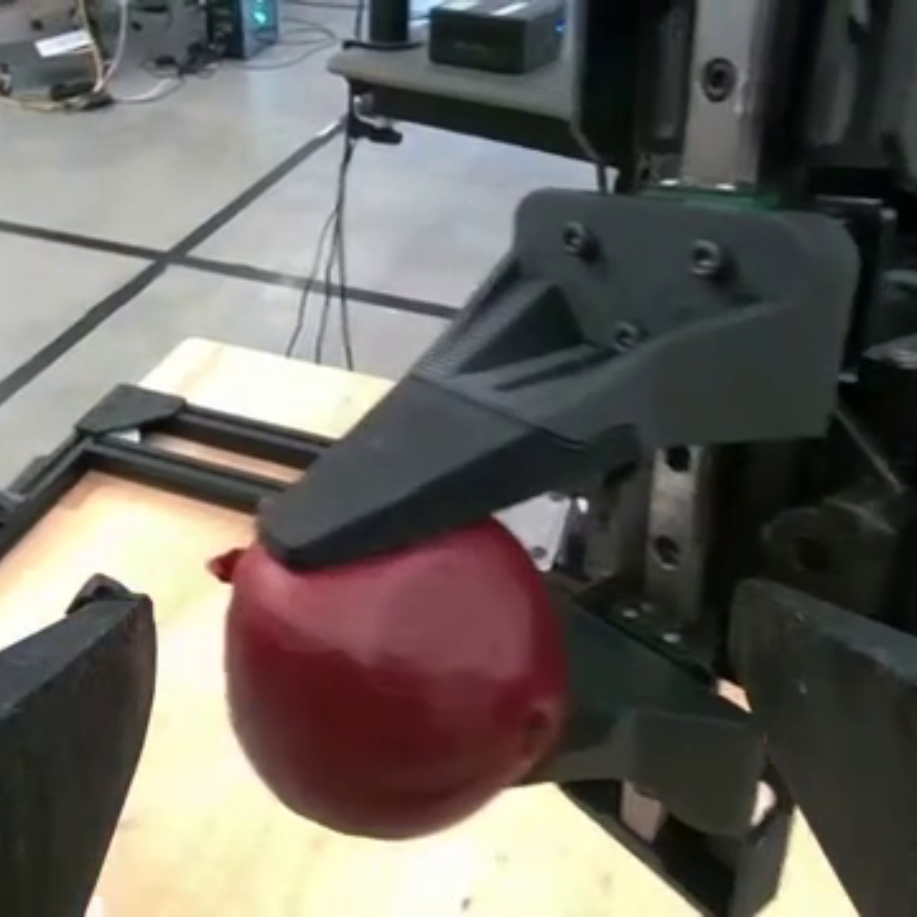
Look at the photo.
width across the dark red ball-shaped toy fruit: 4.3 cm.
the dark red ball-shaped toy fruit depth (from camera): 9.8 cm.
